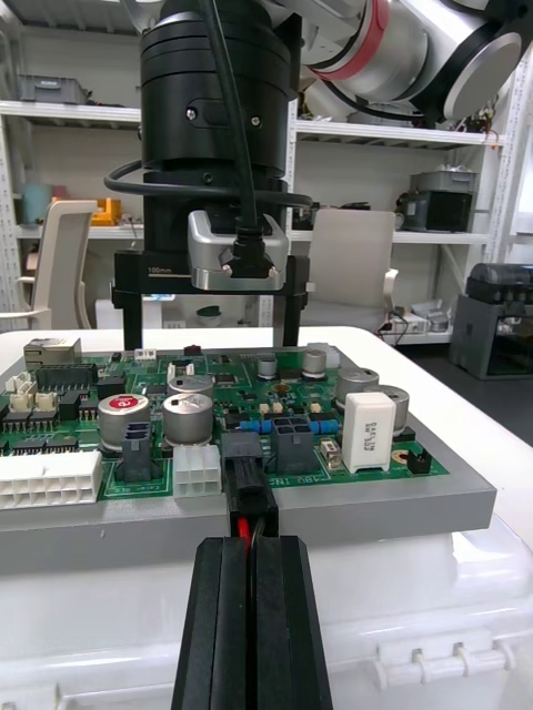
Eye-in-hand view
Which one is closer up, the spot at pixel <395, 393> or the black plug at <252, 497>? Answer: The closer one is the black plug at <252, 497>.
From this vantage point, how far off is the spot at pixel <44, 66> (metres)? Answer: I'd say 2.436 m.
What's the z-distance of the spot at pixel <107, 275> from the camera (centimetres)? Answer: Maybe 269.5 cm.
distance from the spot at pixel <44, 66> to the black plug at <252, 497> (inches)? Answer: Somewhere around 122.3 in.
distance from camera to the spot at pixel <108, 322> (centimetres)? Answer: About 255.2 cm.
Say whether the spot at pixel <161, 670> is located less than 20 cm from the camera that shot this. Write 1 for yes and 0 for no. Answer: 1
